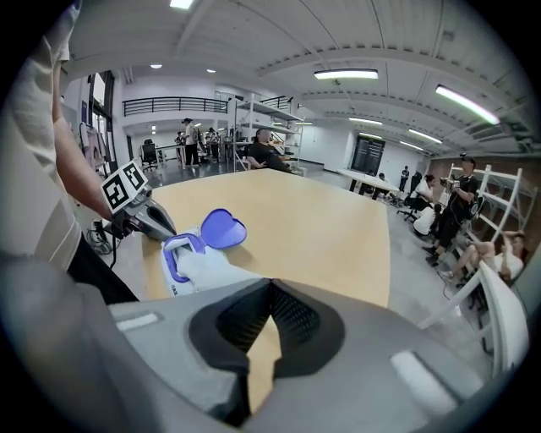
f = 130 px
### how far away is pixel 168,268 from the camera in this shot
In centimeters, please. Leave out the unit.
16.5

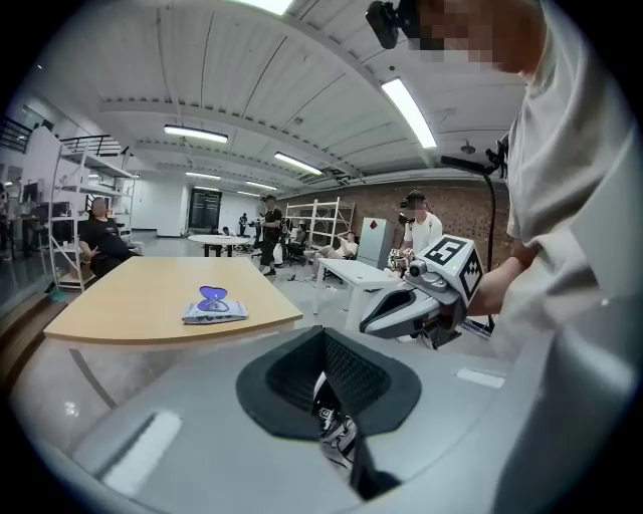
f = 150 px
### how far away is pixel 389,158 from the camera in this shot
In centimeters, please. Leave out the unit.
285.6

